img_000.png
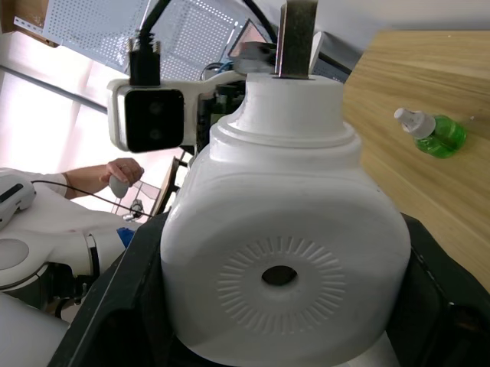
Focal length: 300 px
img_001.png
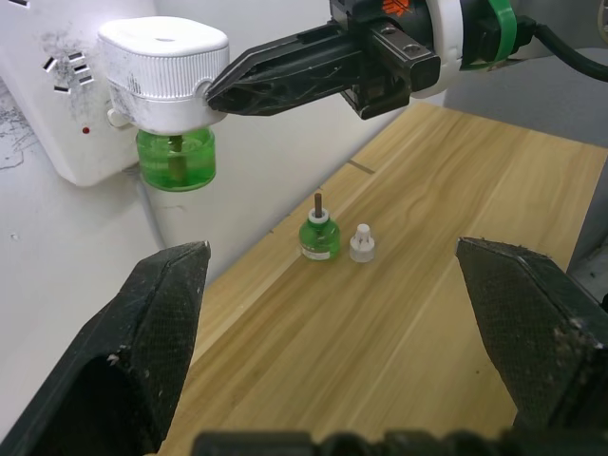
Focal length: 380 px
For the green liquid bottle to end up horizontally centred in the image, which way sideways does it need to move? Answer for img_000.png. left
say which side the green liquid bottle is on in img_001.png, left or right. left
